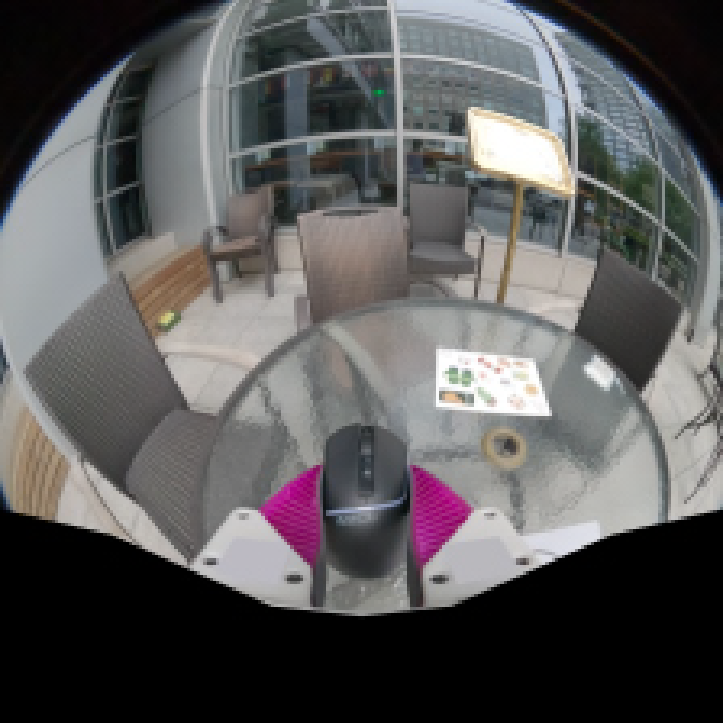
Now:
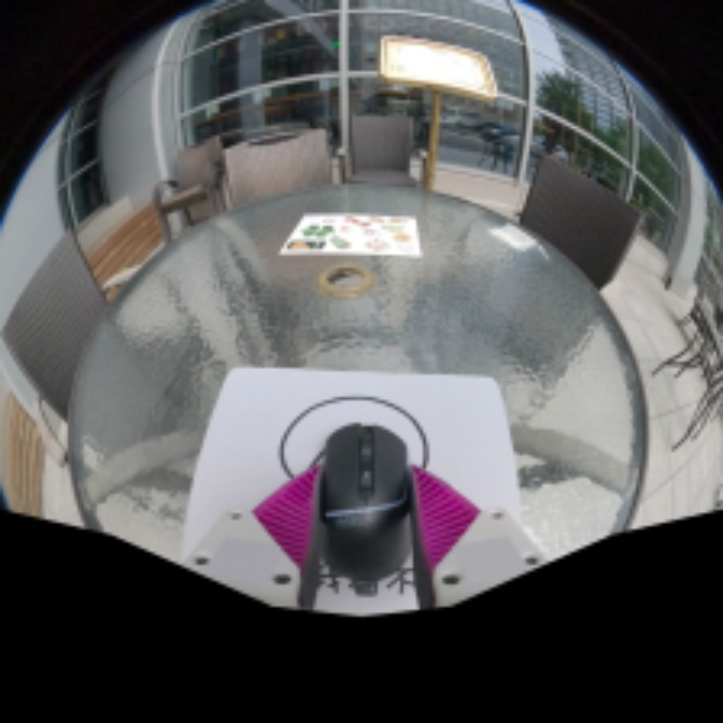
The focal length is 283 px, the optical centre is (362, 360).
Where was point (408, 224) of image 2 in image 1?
[530, 369]
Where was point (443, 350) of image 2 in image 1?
[574, 507]
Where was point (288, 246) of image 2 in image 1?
[440, 397]
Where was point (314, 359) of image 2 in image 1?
hidden
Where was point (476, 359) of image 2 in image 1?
[589, 510]
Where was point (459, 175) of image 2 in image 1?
[508, 250]
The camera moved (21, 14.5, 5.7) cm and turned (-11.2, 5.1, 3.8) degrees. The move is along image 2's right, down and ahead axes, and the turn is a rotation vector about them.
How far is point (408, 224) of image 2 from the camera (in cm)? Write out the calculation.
Same point in image 1: (530, 369)
Lens distortion: too large to triangulate
Depth by eye ≈ 46.7 cm
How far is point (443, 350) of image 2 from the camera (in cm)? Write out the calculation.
Same point in image 1: (574, 507)
Lens distortion: too large to triangulate
Depth by eye ≈ 27.9 cm
